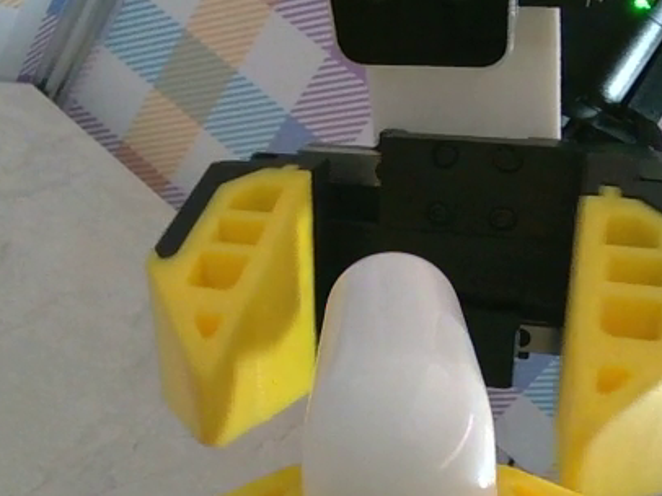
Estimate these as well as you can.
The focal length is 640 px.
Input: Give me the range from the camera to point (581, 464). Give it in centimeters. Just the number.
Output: 8.7
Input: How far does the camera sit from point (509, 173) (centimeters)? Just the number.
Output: 15.5
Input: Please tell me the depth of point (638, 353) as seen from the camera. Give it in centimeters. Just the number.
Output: 9.6
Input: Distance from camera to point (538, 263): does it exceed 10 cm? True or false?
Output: True
